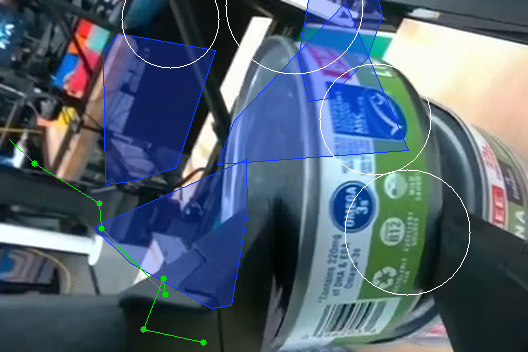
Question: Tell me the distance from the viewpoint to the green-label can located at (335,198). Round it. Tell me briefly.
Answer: Maybe 8 cm.

